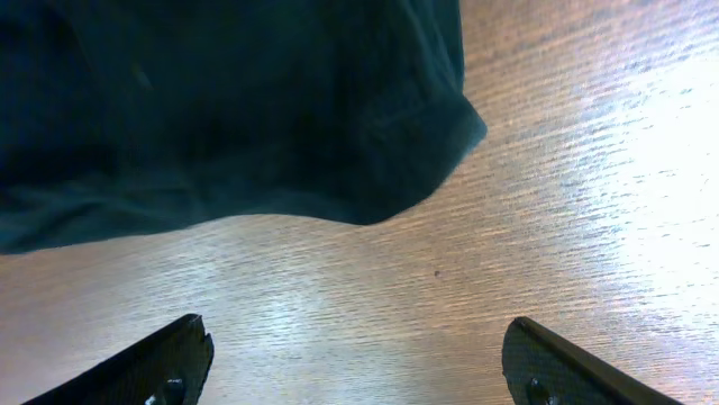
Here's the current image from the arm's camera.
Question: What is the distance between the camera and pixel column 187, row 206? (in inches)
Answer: Approximately 6.6 in.

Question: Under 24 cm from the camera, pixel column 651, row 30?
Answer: Yes

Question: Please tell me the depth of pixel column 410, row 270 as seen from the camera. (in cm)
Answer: About 15.6 cm.

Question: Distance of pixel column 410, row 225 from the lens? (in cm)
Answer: Around 14.6 cm.

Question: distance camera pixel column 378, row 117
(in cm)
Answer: Depth: 12.8 cm.

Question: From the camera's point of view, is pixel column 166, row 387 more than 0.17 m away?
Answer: No

